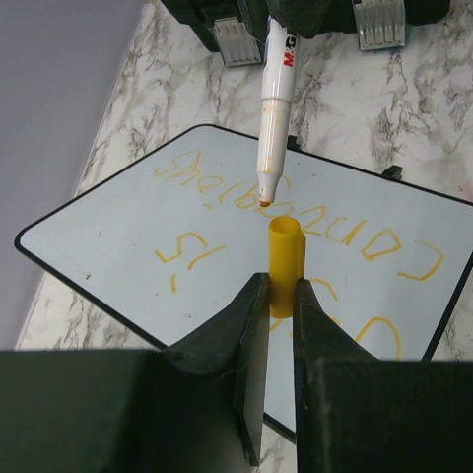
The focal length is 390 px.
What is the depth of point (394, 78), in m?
0.531
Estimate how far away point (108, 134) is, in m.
0.673
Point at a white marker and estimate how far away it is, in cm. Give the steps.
Location: (283, 44)
Edges: (264, 206), (284, 29)
Apparent size = √((284 − 264)² + (206 − 29)²) = 178 px
True size ≈ 4.9 cm
Depth = focal length × true size ÷ apparent size = 390 × 4.9 ÷ 178 = 10.7 cm
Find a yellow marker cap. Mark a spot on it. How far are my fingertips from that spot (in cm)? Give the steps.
Where the fingertips would meet: pixel (278, 289), depth ≈ 14.9 cm
Yellow marker cap: pixel (287, 238), depth ≈ 13.0 cm
Ahead = object depth − fingertip depth = 13.0 − 14.9 = -1.9 cm
Right of the fingertips ≈ 0.4 cm
Down from the fingertips ≈ -1.9 cm
Straight-line distance = √(ahead² + right² + down²) = √((-1.9)² + 0.4² + (-1.9)²) = 2.7 cm
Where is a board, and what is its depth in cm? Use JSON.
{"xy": [167, 238], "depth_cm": 39.1}
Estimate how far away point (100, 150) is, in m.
0.667
